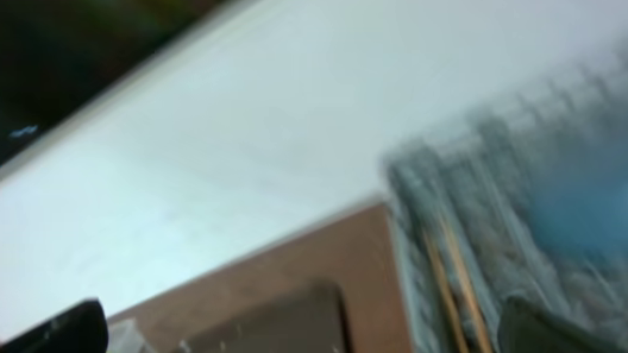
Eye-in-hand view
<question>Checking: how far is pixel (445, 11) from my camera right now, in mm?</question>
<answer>about 537 mm</answer>
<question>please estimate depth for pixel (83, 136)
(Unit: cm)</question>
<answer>about 65 cm</answer>
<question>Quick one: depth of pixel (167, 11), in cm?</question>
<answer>about 61 cm</answer>
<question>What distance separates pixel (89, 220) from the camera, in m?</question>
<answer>about 0.73 m</answer>
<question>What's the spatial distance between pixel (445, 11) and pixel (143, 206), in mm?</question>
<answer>about 594 mm</answer>
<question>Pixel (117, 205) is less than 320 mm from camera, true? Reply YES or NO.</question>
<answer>NO</answer>
